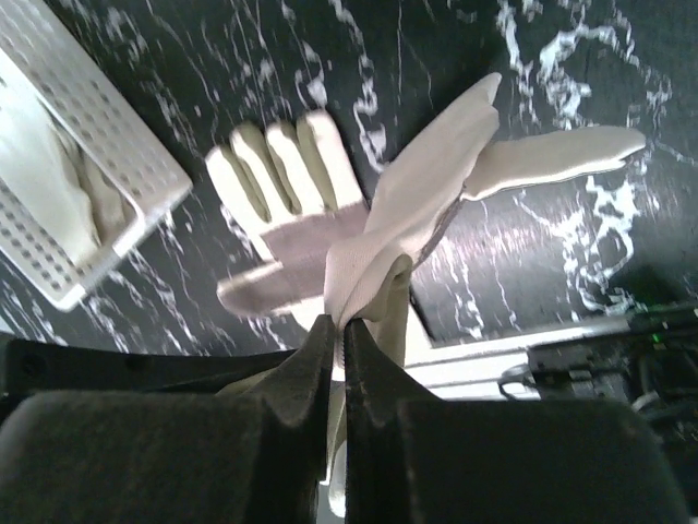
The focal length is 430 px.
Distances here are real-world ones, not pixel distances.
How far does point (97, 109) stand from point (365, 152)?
0.24 m

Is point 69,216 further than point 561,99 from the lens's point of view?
Yes

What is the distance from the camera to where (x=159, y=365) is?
0.525 ft

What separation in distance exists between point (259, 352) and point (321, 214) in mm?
215

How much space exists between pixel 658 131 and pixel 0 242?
0.60m

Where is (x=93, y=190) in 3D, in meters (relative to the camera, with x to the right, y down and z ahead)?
(-0.250, -0.074, 0.413)

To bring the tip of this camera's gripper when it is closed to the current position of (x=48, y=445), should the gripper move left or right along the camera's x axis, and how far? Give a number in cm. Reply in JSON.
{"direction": "left", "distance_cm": 2.0}

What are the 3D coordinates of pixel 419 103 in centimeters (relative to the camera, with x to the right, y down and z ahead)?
(5.2, -12.3, 32.0)

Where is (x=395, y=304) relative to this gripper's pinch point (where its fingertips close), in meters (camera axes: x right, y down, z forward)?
(0.019, -0.006, 0.005)

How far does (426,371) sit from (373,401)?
1.256 ft

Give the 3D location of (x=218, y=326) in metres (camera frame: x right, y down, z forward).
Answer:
(-0.158, 0.073, 0.516)

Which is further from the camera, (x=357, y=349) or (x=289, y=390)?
(x=357, y=349)

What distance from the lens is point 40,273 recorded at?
46.4 cm

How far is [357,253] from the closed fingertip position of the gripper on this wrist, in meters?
0.03

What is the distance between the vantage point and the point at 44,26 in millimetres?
370

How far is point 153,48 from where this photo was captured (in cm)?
37.4

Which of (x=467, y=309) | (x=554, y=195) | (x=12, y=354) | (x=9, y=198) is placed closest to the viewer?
(x=12, y=354)

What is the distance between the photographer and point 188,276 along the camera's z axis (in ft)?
1.62

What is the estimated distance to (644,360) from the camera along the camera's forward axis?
1.059 ft

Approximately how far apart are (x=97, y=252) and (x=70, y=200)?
0.08 m

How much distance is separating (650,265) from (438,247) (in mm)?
159

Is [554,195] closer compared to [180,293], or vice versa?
[554,195]

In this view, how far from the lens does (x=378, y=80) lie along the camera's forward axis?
32.2 centimetres

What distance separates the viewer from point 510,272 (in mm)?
358

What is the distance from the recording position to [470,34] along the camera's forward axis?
288 mm

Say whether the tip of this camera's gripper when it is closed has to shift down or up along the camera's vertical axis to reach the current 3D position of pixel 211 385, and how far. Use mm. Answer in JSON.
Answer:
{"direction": "down", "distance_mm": 26}

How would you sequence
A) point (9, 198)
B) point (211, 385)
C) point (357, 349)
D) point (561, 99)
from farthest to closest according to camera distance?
point (9, 198)
point (561, 99)
point (211, 385)
point (357, 349)
